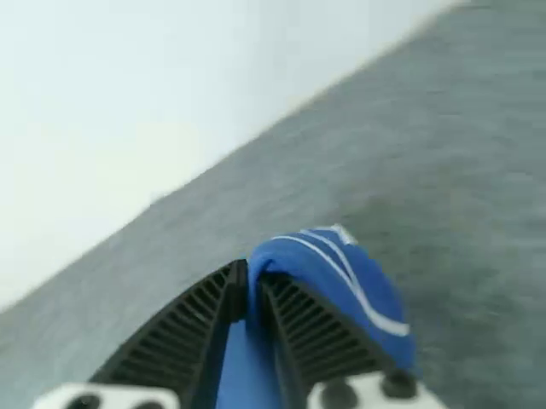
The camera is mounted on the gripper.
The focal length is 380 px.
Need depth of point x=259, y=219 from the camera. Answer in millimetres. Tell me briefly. The z-distance from the camera to point x=259, y=219 is 440 millimetres.
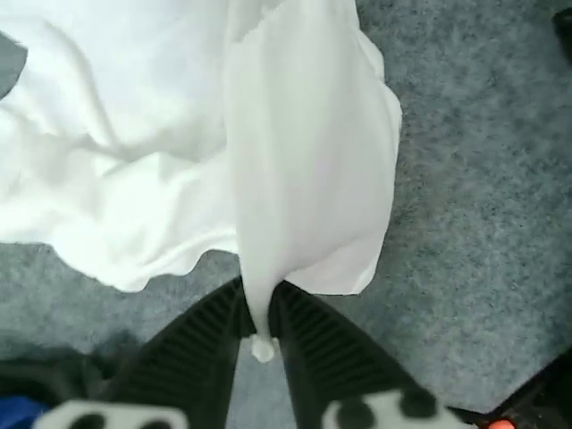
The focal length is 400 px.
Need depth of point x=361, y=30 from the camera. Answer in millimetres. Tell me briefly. The z-distance from the camera to point x=361, y=30 is 214 millimetres.
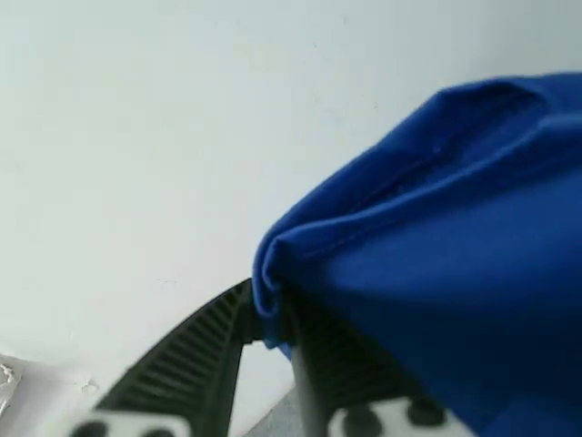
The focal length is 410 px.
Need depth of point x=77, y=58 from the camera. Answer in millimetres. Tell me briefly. The z-distance from the camera to point x=77, y=58 is 265 millimetres.
